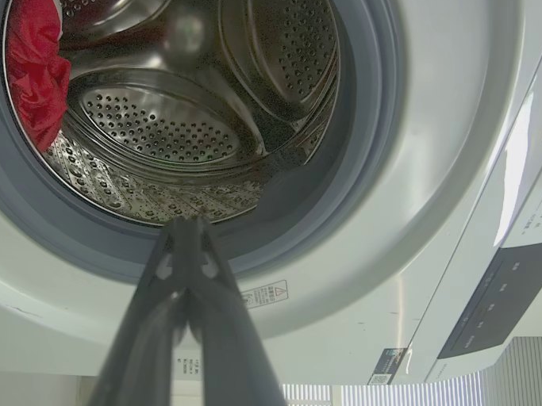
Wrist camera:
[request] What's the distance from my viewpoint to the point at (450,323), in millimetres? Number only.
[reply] 429
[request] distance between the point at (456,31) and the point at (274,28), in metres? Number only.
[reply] 0.389
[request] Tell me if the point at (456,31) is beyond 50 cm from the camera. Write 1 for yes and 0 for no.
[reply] 0
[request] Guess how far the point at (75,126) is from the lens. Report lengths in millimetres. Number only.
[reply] 657
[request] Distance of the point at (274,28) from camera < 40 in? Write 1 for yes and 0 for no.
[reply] 1
